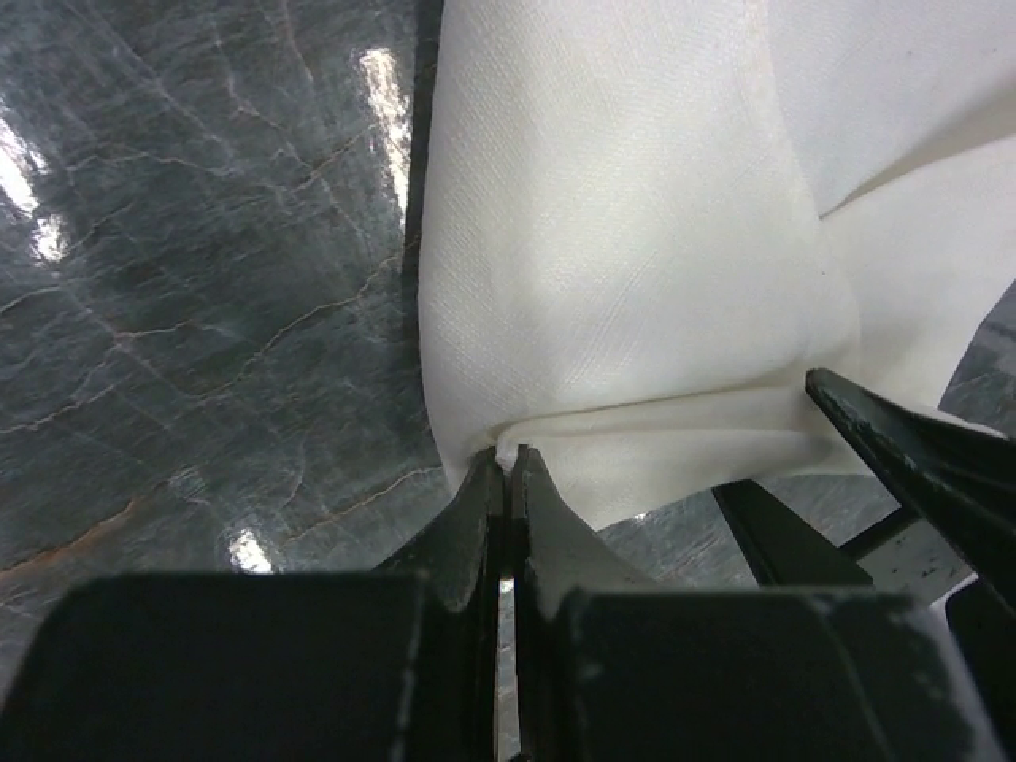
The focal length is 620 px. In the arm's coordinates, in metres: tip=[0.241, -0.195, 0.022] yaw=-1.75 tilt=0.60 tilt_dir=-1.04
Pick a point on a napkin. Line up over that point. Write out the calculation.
Napkin: at (635, 238)
Going straight down, the gripper lands at: (490, 439)
Error right in the picture ≈ 0.043 m
Error up in the picture ≈ 0.045 m
Picture right, in the arm's axes = (cos(yaw), sin(yaw)) = (cos(-1.75), sin(-1.75)) = (-0.178, -0.984)
Picture up, in the arm's axes = (-sin(yaw), cos(yaw)) = (0.984, -0.178)
Move = error right × picture right + error up × picture up = 0.043 × (-0.178, -0.984) + 0.045 × (0.984, -0.178) = (0.037, -0.050) m
Target = tip + move = (0.241, -0.195) + (0.037, -0.050) = (0.278, -0.245) m
Distance to move = √(0.037² + (-0.050)²) = 0.062 m
Lined up to begin with (within 0.02 m)? 0.062 ≥ 0.02, so no
